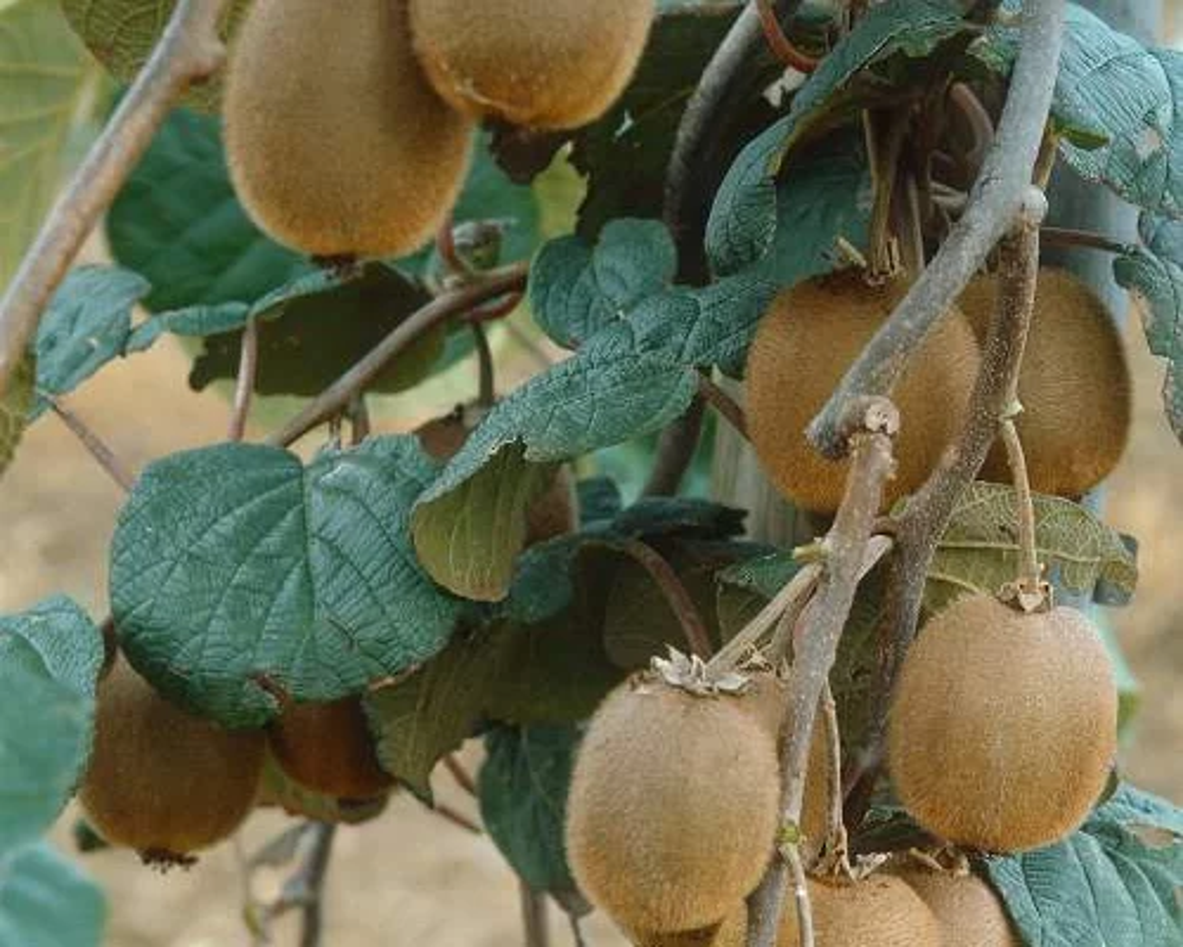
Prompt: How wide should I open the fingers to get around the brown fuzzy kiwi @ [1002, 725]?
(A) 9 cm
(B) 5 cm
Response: B

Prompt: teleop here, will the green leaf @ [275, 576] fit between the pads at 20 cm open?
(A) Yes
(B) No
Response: A

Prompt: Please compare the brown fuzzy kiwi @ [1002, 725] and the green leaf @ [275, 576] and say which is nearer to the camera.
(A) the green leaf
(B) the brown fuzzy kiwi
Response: B

